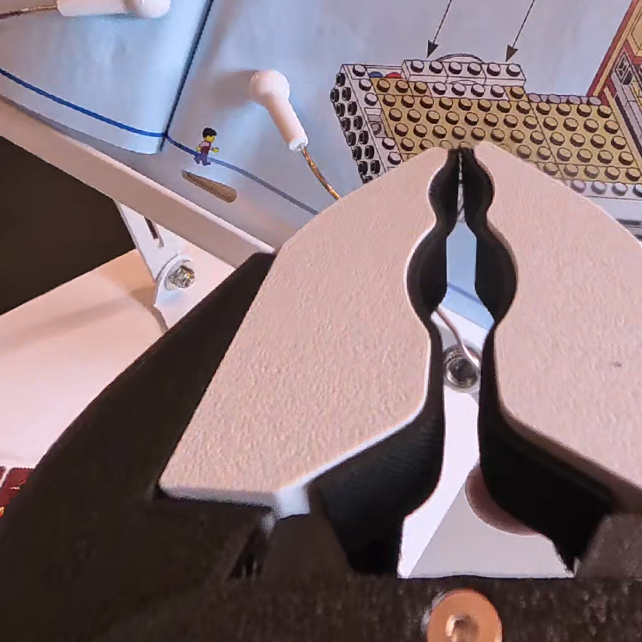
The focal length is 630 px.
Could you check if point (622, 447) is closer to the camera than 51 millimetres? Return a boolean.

false

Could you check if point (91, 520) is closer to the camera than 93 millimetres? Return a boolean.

true

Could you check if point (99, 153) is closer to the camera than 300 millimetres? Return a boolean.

true

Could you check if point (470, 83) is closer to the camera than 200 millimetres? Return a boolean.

true

